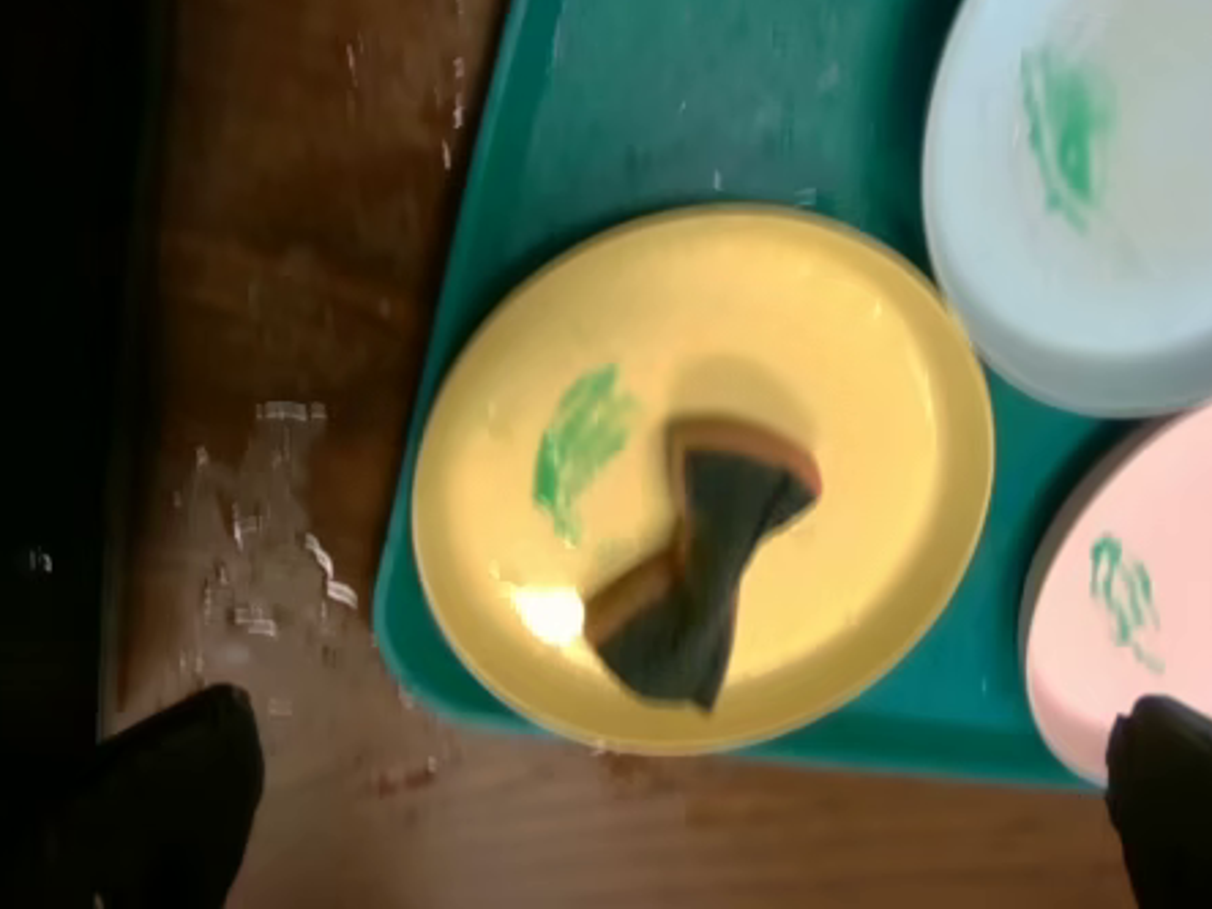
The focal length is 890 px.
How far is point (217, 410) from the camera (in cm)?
25.8
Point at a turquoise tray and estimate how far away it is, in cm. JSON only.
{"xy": [719, 53], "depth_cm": 24.9}
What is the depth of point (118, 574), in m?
0.267
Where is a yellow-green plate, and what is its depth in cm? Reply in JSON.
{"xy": [724, 309], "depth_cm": 27.2}
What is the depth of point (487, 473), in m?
0.276
